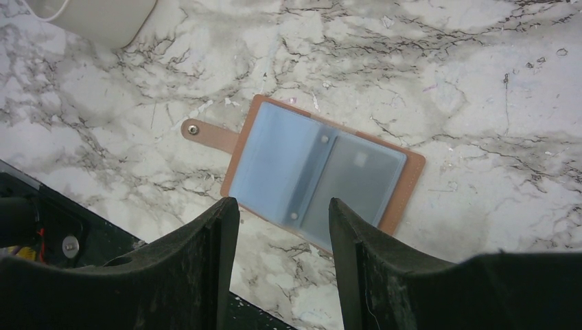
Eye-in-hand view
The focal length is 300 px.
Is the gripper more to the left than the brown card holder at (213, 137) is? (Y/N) N
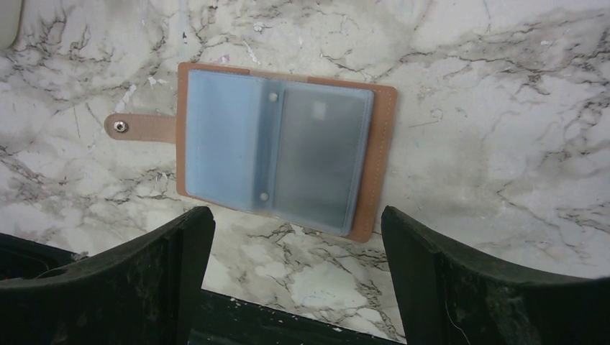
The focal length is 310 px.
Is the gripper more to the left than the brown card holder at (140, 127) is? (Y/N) N
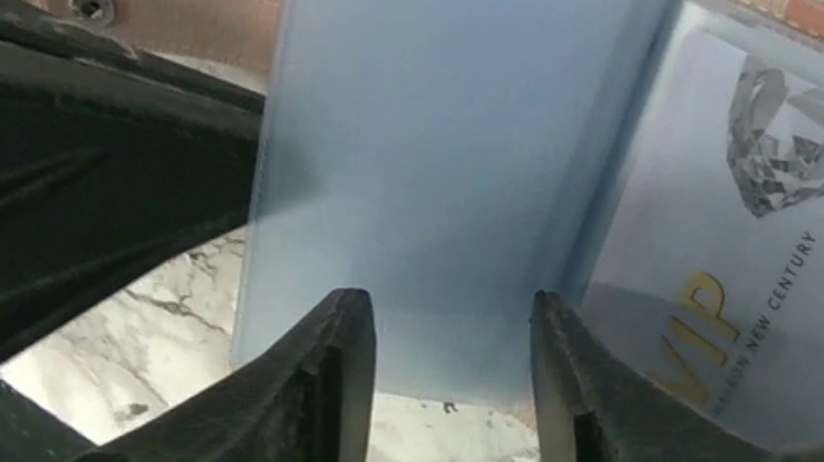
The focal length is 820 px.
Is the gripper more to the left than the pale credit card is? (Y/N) Y
